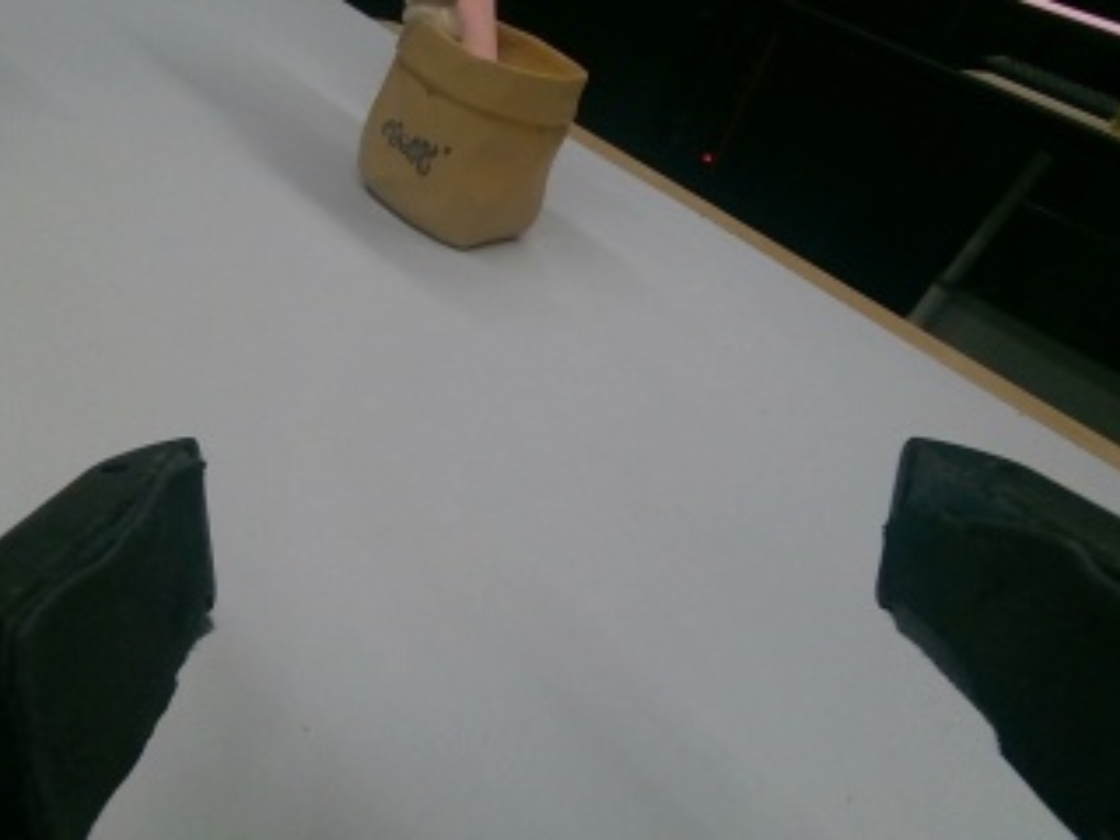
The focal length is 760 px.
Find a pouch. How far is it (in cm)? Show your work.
Location: (470, 127)
Edges: (379, 91), (558, 153)
Apparent size = sqrt((558 - 379)^2 + (153 - 91)^2) = 189 px
Physical size: about 7.9 cm
Depth = focal length * physical size / apparent size = 760 * 7.9 / 189 = 31.8 cm
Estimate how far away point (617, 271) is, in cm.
36.2
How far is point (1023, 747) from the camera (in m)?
0.071
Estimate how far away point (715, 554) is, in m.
0.222
